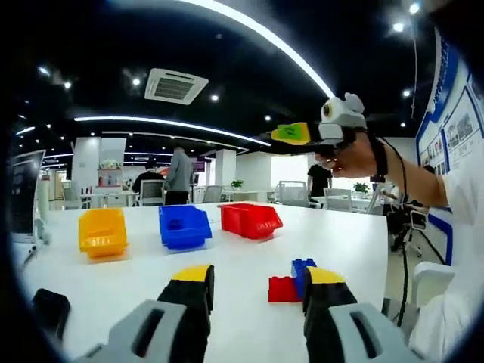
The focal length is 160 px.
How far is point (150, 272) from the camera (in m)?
0.20
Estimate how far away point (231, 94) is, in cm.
282.5
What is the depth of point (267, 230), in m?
0.42
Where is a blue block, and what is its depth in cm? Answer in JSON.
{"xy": [299, 265], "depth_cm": 18.8}
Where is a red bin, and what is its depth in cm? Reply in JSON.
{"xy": [251, 221], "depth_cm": 40.3}
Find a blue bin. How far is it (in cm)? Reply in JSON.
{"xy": [184, 223], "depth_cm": 44.1}
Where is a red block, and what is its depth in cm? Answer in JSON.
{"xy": [283, 291], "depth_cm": 17.0}
